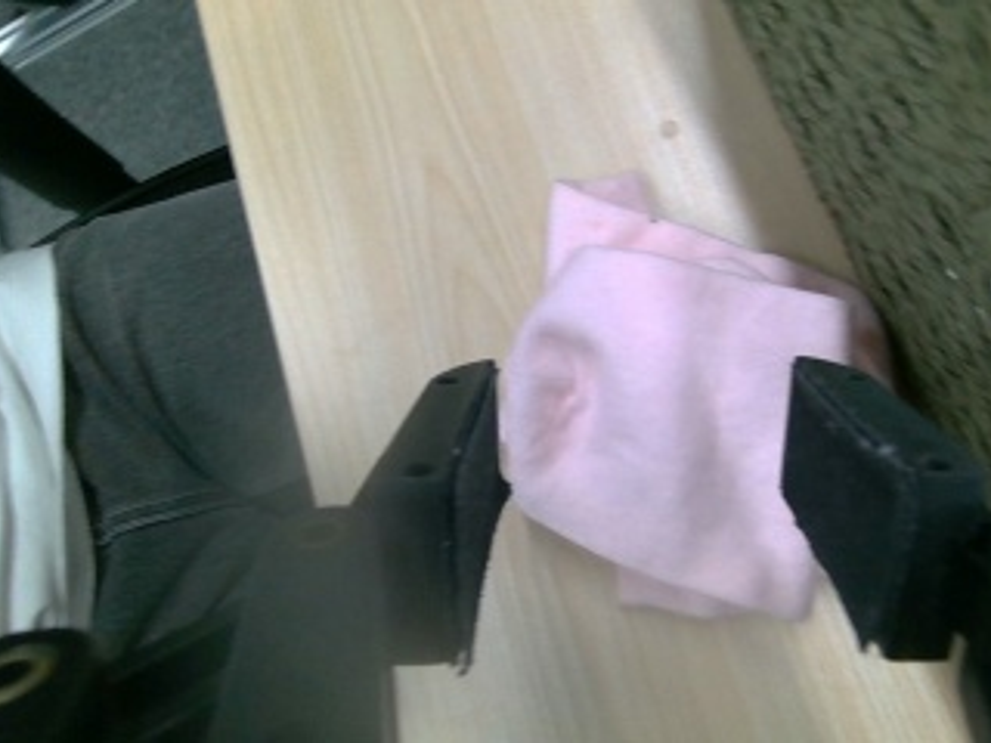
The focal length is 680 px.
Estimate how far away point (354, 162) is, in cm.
23.9
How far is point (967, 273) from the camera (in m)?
0.135
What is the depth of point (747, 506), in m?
0.174
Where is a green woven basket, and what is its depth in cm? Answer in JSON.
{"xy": [893, 159], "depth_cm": 14.6}
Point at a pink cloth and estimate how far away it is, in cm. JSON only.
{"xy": [658, 419], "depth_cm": 17.2}
